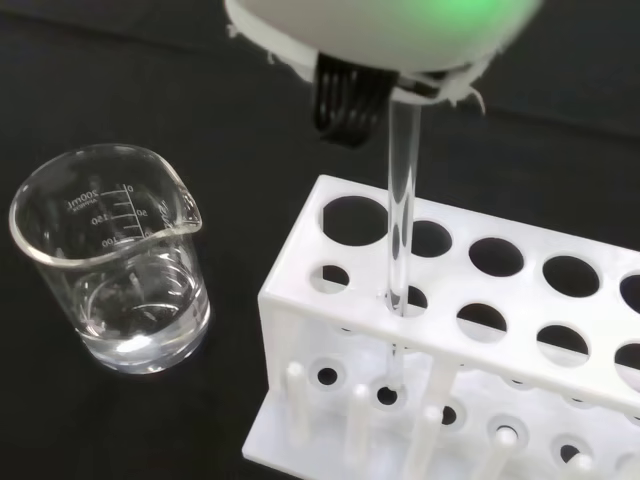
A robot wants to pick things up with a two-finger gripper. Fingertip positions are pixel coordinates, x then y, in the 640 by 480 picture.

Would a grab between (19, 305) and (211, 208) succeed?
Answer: Yes

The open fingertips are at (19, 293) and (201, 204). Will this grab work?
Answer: Yes

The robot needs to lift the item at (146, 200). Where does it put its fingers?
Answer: [[8, 282], [211, 208]]

